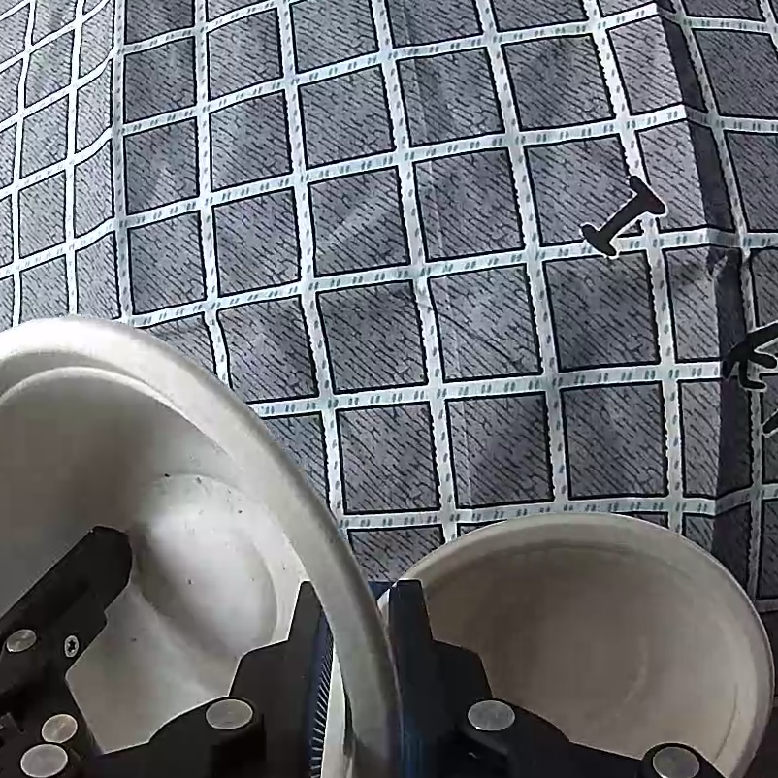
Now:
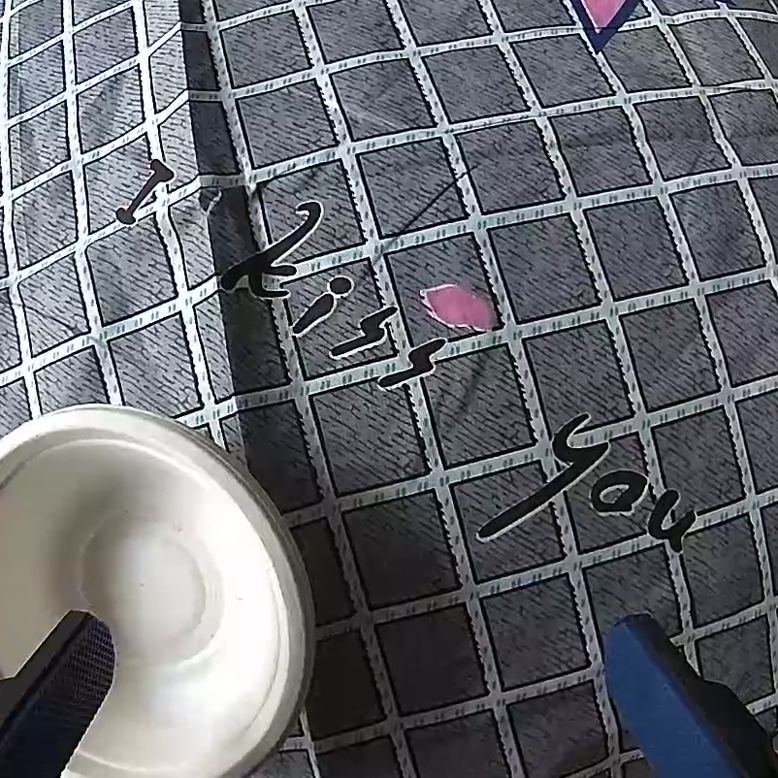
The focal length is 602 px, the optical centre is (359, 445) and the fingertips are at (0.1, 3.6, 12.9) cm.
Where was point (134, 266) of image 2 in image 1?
[608, 309]
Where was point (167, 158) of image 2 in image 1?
[653, 182]
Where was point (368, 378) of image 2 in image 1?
out of view
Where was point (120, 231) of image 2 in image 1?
[594, 259]
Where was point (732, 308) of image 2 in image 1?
out of view
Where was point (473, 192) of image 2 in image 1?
out of view
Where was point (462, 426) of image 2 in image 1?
out of view
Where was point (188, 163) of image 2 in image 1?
[688, 202]
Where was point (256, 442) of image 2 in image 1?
[718, 547]
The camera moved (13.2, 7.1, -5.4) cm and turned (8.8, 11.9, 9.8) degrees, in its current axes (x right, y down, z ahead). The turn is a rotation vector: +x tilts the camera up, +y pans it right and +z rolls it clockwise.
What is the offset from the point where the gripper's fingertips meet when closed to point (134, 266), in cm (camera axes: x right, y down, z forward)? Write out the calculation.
In image 1: (608, 309)
Lens distortion: too large to triangulate
Depth by eye ≈ 28.3 cm
Right of the camera ≈ -11.5 cm
Down from the camera ≈ -9.2 cm
Offset = (right, down, depth) − fingertips = (-11.5, -9.2, 28.3) − (0.1, 3.6, 12.9) = (-11.6, -12.8, 15.4) cm
Would closing now pinch that exact spot? no
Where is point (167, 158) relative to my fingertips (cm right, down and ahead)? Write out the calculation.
In image 1: (653, 182)
Lens distortion: too large to triangulate
Depth by eye ≈ 27.9 cm
Right of the camera ≈ -10.1 cm
Down from the camera ≈ -15.1 cm
Offset = (right, down, depth) − fingertips = (-10.1, -15.1, 27.9) − (0.1, 3.6, 12.9) = (-10.2, -18.7, 15.0) cm
Would closing now pinch that exact spot? no
